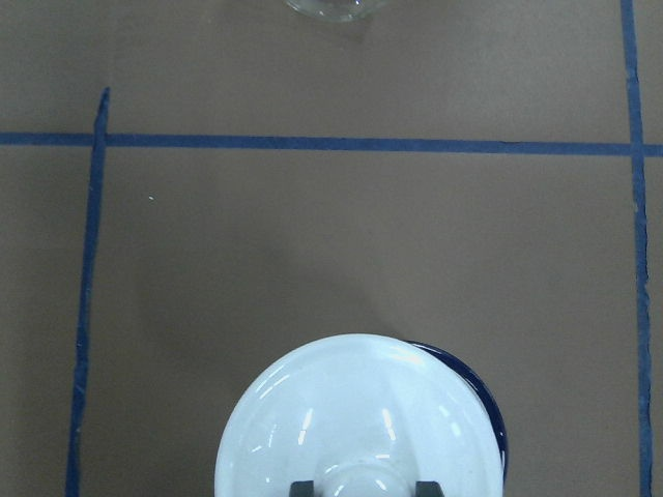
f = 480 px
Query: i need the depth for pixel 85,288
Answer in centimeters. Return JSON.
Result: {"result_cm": 34}
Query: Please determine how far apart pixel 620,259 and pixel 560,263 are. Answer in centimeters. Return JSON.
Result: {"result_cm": 4}
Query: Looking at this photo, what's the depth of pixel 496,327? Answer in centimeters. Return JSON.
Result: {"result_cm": 35}
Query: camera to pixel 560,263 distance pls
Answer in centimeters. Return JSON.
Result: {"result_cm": 35}
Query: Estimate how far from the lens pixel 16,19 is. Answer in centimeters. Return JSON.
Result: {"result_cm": 36}
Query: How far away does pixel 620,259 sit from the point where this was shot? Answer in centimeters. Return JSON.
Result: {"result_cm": 35}
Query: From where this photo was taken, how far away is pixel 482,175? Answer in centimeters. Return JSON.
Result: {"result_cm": 36}
